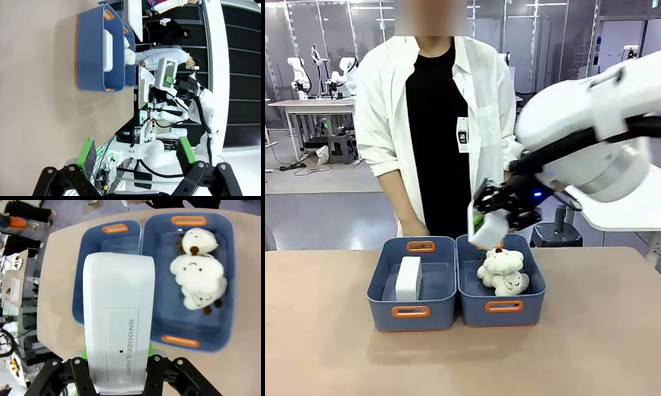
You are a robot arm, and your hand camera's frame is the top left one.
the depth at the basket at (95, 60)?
~39.4 cm
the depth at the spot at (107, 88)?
~59.9 cm
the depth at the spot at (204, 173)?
~9.3 cm
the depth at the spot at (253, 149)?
~353.6 cm
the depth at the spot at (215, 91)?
~402.2 cm
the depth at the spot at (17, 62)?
~22.3 cm
